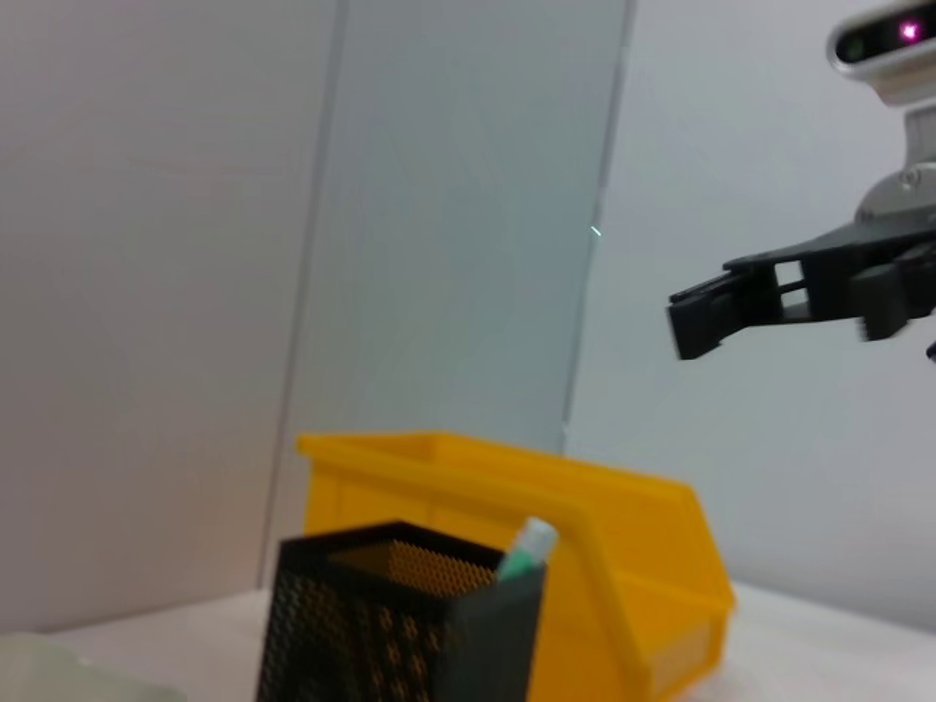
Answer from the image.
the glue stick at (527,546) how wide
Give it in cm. 1.4 centimeters
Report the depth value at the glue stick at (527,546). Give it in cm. 32.3 centimeters
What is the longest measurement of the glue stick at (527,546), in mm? 22 millimeters
